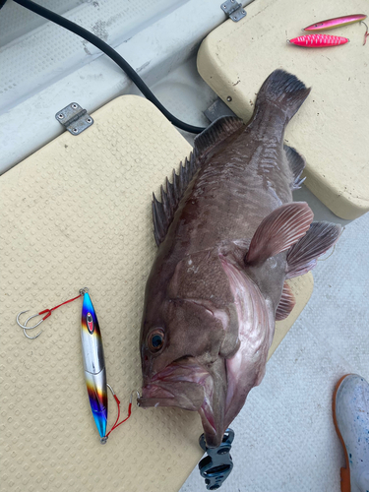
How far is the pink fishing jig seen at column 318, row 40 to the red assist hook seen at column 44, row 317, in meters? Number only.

0.664

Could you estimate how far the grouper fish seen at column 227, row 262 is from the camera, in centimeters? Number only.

52.6

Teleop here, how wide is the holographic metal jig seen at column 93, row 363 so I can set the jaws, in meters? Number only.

0.024

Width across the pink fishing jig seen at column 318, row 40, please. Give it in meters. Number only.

0.023

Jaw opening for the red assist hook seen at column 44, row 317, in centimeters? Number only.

2.5

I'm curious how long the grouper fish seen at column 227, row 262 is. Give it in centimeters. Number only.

45.7

